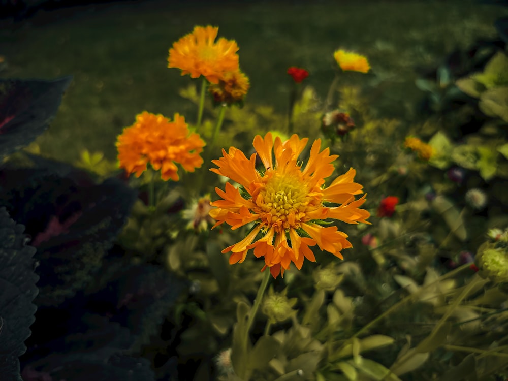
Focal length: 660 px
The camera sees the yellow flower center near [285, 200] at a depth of 9.7 inches.
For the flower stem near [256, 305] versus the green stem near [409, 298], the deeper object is the green stem.
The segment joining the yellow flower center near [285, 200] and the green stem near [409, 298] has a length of 4.1 inches.
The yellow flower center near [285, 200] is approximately 0.8 inches in width.
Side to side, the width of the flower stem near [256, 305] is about 0.1 inches.
